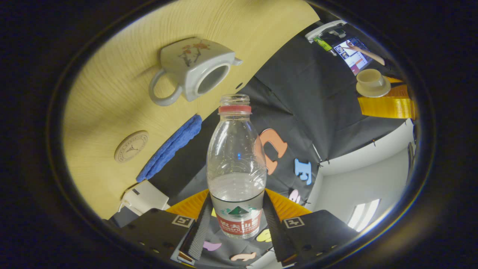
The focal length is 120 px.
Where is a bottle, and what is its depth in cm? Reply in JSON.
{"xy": [236, 170], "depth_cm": 9.7}
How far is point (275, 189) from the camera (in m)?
0.832
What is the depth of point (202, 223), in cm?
7.2
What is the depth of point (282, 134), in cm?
100.0
